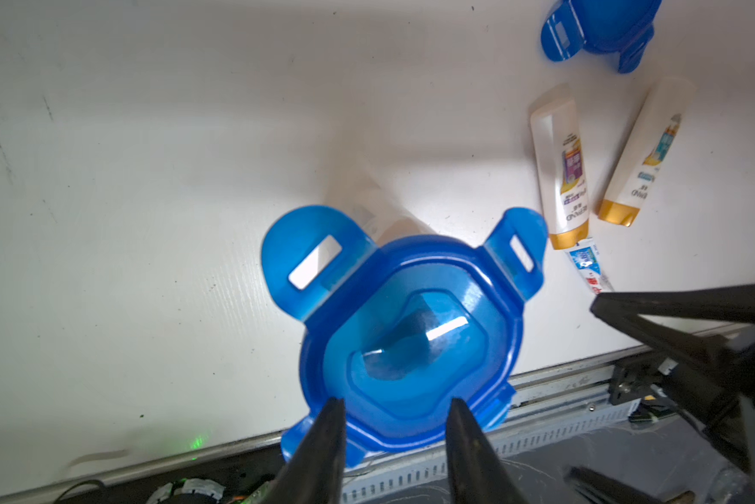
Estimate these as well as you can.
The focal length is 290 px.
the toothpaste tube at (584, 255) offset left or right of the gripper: 7 inches to the right
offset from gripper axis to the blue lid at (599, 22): 6 inches to the right, 5 inches up
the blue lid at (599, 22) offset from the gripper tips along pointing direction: 8 inches
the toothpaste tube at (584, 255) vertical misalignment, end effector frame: 2 inches down
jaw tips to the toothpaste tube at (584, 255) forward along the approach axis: 8 inches
